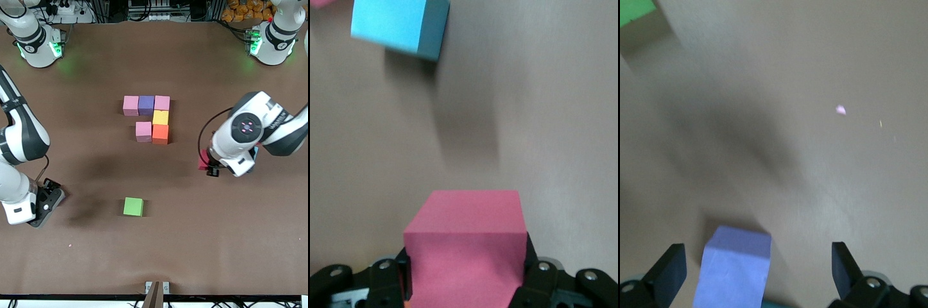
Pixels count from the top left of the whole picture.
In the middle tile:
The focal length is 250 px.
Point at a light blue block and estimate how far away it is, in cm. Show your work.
Location: (399, 25)
Opposite edges: (352, 13), (444, 31)
Apparent size = sqrt((444 - 352)^2 + (31 - 13)^2) = 94 px
True size: about 8.3 cm
Distance = focal length * true size / apparent size = 250 * 8.3 / 94 = 22.1 cm
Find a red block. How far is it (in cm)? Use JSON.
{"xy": [467, 253], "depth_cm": 12.3}
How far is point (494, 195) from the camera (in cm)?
17.2
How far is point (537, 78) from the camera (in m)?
0.261
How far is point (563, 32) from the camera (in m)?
0.248
